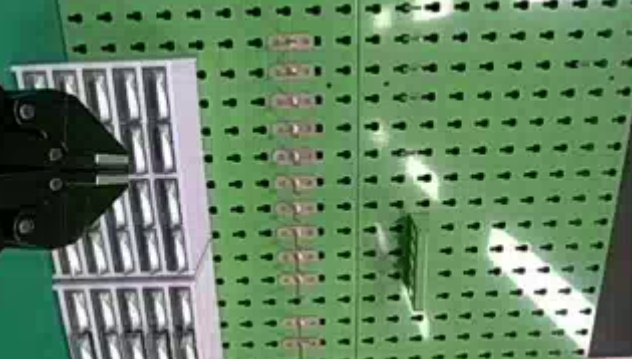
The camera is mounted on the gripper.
Prompt: In this picture, how far from the camera is the spot at pixel (81,19)? Use centimetres. Leave out the unit.
Response: 71.4

Prompt: Which is at less depth: the spot at pixel (558,153) or the spot at pixel (43,291)?
Response: spot at pixel (43,291)

Prompt: How far from the camera would you say the spot at pixel (440,23) is? Use centimetres. Leave out the unit.
Response: 72.6

Prompt: Distance of the spot at pixel (616,283) from the lens? Use centimetres. Leave out the unit.
Response: 97.9

Prompt: Camera-to-spot at pixel (277,119) range? Use centimetres. Leave out the unit.
Response: 76.1

